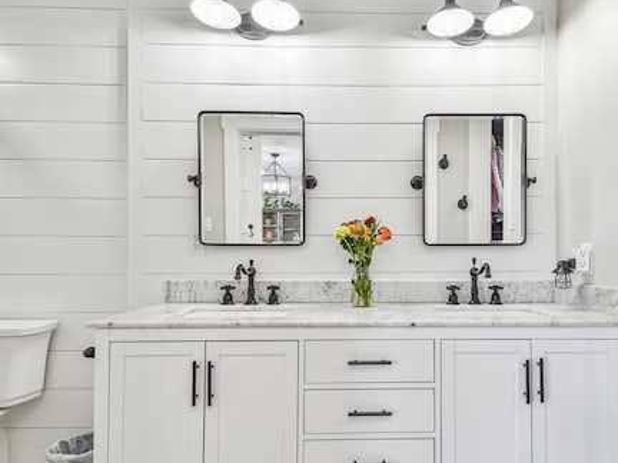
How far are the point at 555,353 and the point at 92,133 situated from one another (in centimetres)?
227

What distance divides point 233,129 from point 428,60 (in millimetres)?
997

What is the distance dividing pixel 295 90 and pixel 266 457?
160 cm

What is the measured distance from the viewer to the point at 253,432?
141 cm

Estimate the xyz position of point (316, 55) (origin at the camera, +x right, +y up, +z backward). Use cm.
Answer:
(5, 85, -204)

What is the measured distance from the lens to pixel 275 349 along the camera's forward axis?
1.43 metres

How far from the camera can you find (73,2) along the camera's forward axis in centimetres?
223

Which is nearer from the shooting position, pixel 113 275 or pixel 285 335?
pixel 285 335

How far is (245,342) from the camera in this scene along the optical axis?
1.44 meters

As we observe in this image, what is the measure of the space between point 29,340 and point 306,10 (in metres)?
1.99

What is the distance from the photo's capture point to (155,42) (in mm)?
2123

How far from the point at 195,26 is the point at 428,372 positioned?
74.5 inches

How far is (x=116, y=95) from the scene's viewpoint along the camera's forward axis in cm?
219

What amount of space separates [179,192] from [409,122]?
3.81 ft

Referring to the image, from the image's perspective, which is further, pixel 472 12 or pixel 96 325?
pixel 472 12

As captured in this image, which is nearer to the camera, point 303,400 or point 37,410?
point 303,400

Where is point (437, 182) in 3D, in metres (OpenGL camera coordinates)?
(0.62, 0.24, -1.93)

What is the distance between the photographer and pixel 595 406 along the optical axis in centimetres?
127

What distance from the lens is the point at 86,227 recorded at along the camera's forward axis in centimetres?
217

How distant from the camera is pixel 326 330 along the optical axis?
1.42 meters

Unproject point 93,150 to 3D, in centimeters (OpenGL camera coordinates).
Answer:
(-102, 38, -218)
